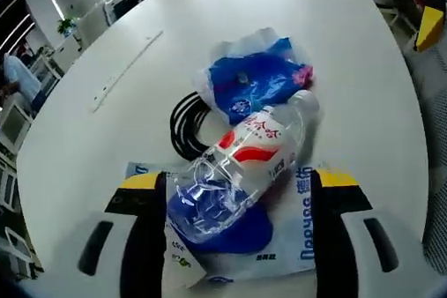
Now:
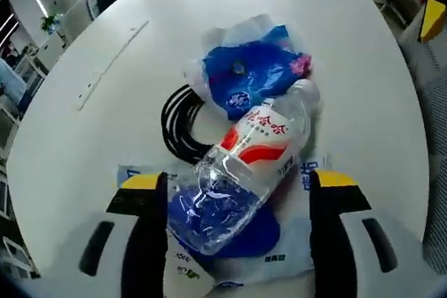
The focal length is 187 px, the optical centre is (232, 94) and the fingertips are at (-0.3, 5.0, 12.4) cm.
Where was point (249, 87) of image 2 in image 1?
[251, 95]
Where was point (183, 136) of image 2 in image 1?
[190, 138]
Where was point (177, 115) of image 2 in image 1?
[185, 119]
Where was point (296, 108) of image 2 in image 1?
[294, 117]
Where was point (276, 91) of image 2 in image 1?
[277, 99]
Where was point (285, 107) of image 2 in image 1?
[285, 115]
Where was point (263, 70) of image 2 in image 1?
[266, 79]
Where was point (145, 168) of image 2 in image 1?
[153, 166]
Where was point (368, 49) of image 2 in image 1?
[371, 61]
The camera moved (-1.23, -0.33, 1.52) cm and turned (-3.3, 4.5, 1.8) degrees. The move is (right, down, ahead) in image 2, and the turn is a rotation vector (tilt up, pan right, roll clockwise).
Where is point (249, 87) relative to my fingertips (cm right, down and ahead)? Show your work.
In image 1: (251, 95)
Lens distortion: small
Without the rotation = (251, 95) rotated by (3.3, -4.5, -1.8) degrees = (236, 84)
Shift in x = 236 - 249 = -13 px
Pixels from centre = 236 - 232 = 4 px
Depth = (focal length * move right - pixels from centre * move ahead) / shift = (187 * (-1.23) - 4 * 1.52) / (-13) = (-230.01 - 6.08) / (-13) = -236.09 / (-13) = 18.2 cm
Right of the camera = (x - centre x) * depth / focal length = (249 - 232) * 18.2 / 187 = 1.7 cm
Down from the camera = (y - centre y) * depth / focal length = (87 - 94) * 18.2 / 187 = -0.7 cm
Offset = (right, down, depth) - fingertips = (1.7, -0.7, 18.2) - (-0.3, 5.0, 12.4) = (2.0, -5.7, 5.8) cm
Is that point where the fingertips would close? no
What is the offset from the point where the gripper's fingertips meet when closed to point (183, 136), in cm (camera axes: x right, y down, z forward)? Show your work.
In image 1: (190, 138)
Lens distortion: small
Without the rotation = (190, 138) rotated by (3.3, -4.5, -1.8) degrees = (176, 129)
Shift in x = 176 - 183 = -7 px, too small to triangulate
Depth ~ 19.0 cm
Right of the camera ~ -5.1 cm
Down from the camera ~ 4.4 cm
Offset = (right, down, depth) - fingertips = (-5.1, 4.4, 19.0) - (-0.3, 5.0, 12.4) = (-4.8, -0.6, 6.6) cm
Is that point where the fingertips would close? no
